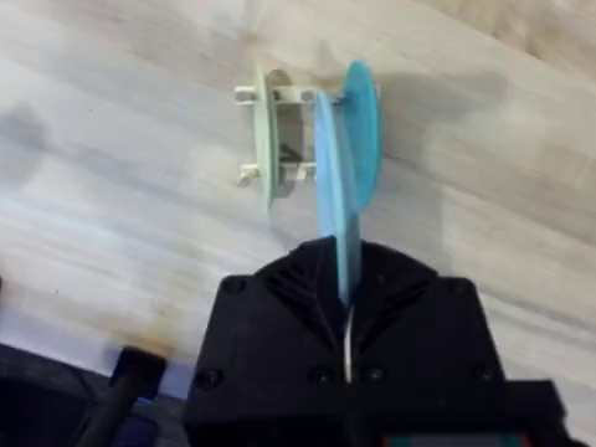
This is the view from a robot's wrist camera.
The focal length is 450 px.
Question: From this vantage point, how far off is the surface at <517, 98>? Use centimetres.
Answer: 40 centimetres

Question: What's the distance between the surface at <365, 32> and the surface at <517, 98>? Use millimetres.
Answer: 152 millimetres

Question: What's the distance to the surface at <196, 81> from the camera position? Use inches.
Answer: 16 inches

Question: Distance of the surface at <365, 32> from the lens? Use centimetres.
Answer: 39 centimetres

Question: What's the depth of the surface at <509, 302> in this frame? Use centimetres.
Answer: 46 centimetres

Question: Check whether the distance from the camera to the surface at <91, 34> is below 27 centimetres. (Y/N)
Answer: N

